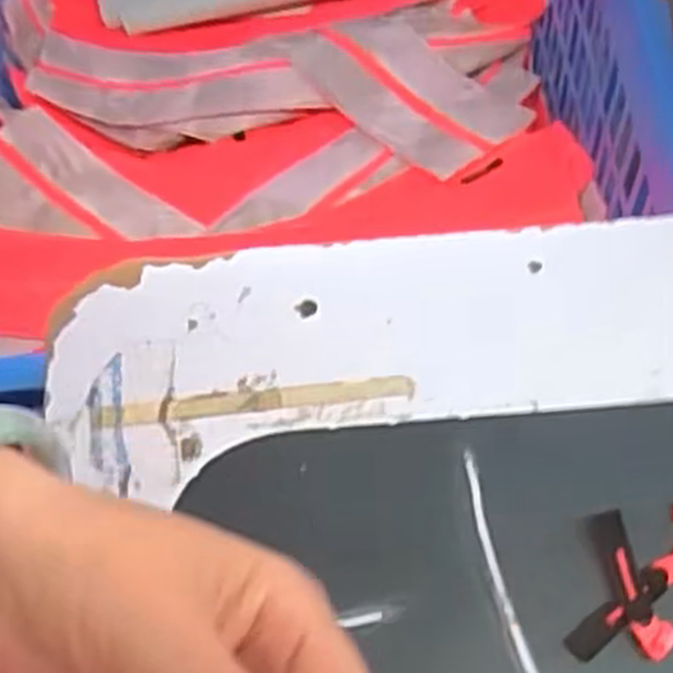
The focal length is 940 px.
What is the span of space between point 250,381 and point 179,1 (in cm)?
85.4

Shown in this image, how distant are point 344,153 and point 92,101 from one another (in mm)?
282

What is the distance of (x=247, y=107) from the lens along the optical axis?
3.559ft

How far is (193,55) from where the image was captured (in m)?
1.137

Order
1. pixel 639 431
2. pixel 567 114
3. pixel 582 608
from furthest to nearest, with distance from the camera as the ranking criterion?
pixel 567 114 → pixel 639 431 → pixel 582 608

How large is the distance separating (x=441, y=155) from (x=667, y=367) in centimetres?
60.5

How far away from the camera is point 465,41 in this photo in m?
1.066

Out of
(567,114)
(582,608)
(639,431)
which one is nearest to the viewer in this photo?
(582,608)

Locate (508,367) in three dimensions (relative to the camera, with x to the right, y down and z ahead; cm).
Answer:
(7.5, 1.3, 40.3)

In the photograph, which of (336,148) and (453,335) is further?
(336,148)

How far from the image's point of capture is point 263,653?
235mm

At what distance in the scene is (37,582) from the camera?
0.240 m

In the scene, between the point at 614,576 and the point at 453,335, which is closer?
the point at 614,576

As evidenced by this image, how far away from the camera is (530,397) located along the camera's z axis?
0.398 m

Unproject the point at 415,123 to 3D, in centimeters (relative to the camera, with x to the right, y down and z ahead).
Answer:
(8.5, -21.7, 100.3)

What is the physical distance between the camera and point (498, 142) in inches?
37.65

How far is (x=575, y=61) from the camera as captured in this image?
3.036 ft

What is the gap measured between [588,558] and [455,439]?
0.244 ft

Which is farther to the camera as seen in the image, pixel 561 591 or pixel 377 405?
pixel 377 405

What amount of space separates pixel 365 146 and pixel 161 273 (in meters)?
0.617

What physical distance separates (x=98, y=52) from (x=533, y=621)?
36.56 inches

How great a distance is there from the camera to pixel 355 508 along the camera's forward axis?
1.252 ft

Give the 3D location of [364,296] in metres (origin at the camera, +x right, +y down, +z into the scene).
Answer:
(0.014, -0.017, 0.425)
